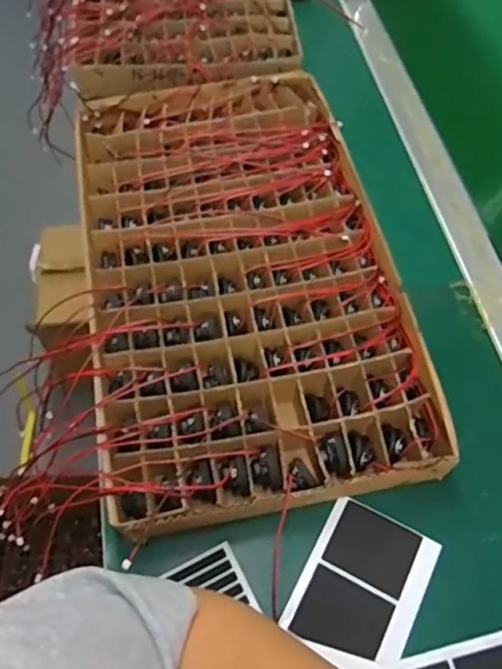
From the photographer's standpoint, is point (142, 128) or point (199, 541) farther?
point (142, 128)

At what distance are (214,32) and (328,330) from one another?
0.421 meters

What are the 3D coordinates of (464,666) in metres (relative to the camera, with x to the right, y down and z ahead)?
(0.142, 0.221, 0.383)

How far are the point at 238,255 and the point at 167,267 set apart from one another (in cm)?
6.2

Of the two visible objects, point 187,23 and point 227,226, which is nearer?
point 227,226

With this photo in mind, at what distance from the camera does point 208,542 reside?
425mm

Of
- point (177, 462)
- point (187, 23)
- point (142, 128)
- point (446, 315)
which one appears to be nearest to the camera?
point (177, 462)

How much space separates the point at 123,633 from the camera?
0.920 ft

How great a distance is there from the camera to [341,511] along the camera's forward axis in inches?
17.25

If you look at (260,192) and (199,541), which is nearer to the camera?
(199,541)

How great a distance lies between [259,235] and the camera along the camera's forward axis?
53.1 centimetres

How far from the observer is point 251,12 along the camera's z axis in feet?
2.351

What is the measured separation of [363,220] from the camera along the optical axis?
1.770ft

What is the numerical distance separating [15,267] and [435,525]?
159.8cm

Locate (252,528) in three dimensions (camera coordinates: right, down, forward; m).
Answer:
(0.002, 0.144, 0.432)

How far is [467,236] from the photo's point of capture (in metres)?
0.575

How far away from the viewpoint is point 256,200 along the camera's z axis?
55.5cm

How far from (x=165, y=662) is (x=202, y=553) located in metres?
0.138

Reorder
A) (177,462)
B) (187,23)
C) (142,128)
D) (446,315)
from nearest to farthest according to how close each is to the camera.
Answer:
1. (177,462)
2. (446,315)
3. (142,128)
4. (187,23)

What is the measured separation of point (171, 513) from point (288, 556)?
0.306 ft

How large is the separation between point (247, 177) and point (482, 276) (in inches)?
9.39

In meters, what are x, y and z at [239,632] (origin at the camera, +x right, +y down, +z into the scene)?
(-0.006, 0.151, 0.294)

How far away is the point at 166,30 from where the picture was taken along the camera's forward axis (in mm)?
693
